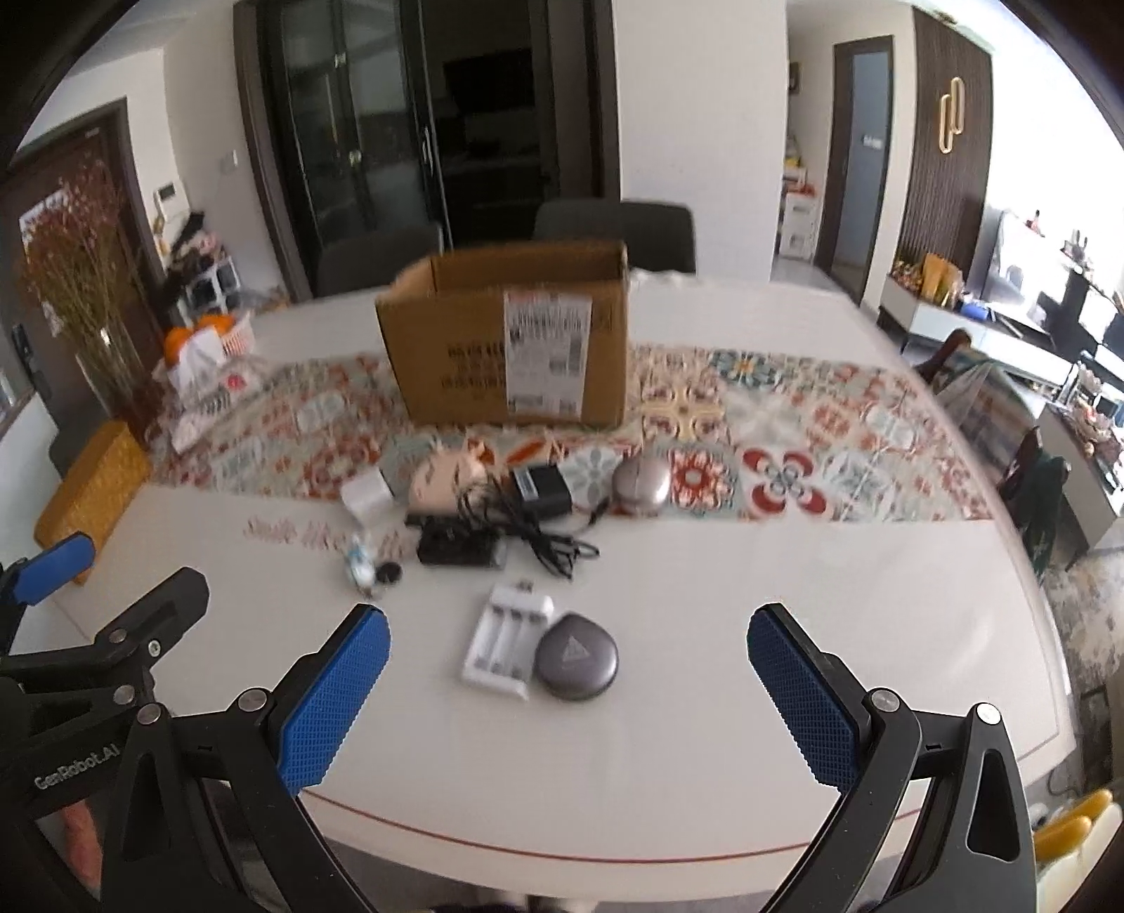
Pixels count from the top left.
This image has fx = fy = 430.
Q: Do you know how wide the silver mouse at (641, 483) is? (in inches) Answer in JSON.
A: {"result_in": 2.0}
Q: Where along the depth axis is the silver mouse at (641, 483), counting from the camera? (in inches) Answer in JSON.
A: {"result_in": 13.9}
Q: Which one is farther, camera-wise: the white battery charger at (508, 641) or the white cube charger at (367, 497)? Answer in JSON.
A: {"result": "white cube charger"}
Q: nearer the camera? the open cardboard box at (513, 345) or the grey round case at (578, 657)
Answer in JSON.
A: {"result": "grey round case"}
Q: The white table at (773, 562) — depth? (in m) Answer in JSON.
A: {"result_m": 0.321}
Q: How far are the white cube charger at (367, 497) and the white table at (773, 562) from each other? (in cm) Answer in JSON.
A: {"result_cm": 35.1}
